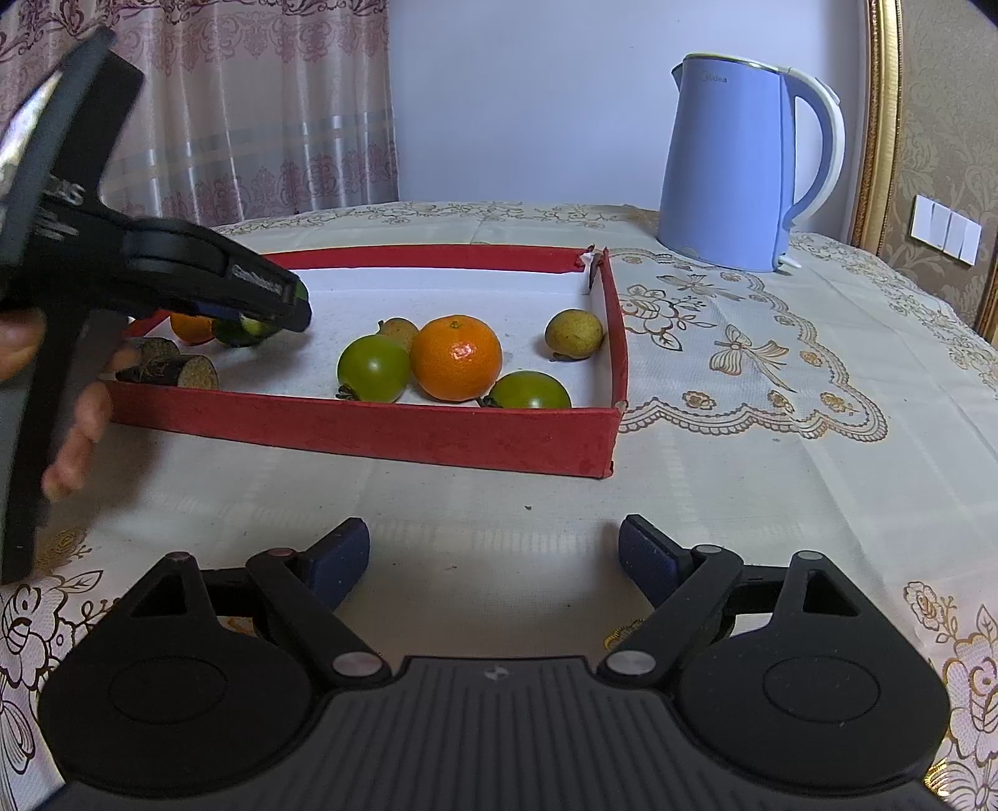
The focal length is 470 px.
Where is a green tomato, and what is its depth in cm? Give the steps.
Position in the image: (375, 369)
Opposite edges: (337, 368), (410, 368)
Span in pixels = 410 - 337 = 73 px
Actual span ≈ 3.4 cm
Depth = focal length · actual span / span in pixels = 470 · 3.4 / 73 = 21.9 cm
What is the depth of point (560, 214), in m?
0.555
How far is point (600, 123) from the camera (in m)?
0.911
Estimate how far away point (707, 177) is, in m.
0.389
